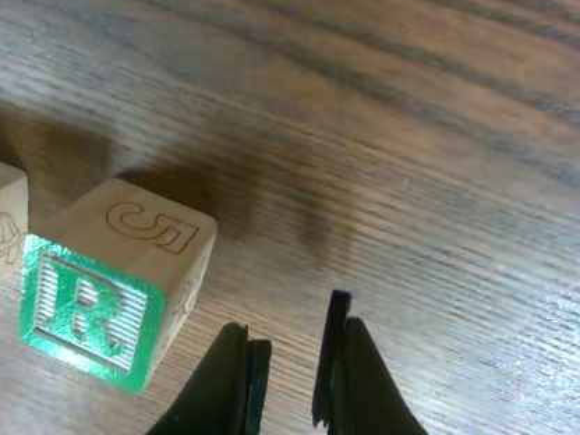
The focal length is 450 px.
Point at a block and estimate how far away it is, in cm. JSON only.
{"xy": [117, 253], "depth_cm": 8.7}
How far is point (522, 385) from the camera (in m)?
0.11
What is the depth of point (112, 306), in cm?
8.6
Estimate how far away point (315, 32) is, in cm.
8.8
